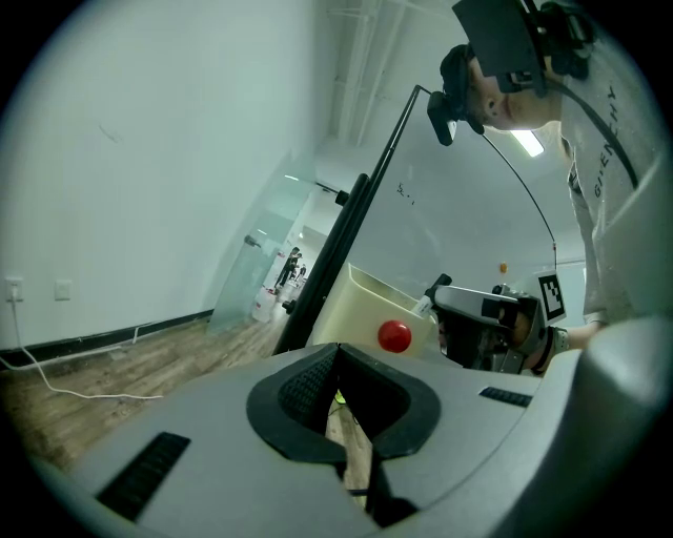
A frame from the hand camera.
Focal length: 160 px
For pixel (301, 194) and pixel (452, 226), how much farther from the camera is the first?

~82.2 inches

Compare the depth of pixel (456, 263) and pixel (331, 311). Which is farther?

pixel (456, 263)

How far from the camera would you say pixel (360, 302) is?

~5.9 inches

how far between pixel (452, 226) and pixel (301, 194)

~98.2 inches

